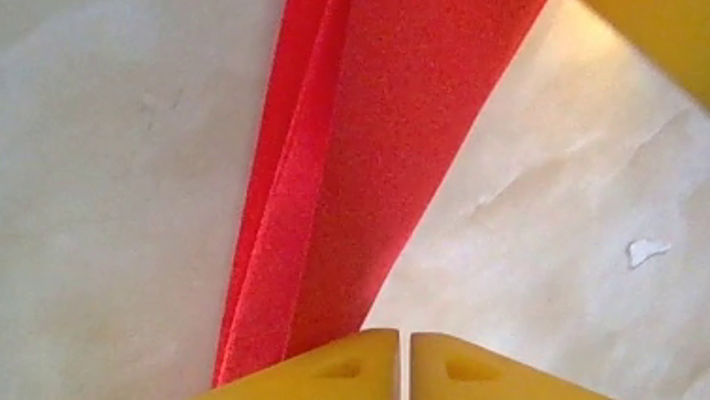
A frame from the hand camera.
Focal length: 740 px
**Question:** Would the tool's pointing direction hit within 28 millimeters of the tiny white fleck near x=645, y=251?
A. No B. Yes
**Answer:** A

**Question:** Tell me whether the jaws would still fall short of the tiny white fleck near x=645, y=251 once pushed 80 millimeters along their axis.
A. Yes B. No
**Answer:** B

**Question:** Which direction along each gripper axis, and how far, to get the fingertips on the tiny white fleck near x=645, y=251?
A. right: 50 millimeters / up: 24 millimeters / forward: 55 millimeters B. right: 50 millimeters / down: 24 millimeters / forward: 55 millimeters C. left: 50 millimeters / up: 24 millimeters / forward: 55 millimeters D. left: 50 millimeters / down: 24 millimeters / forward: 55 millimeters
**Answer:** B

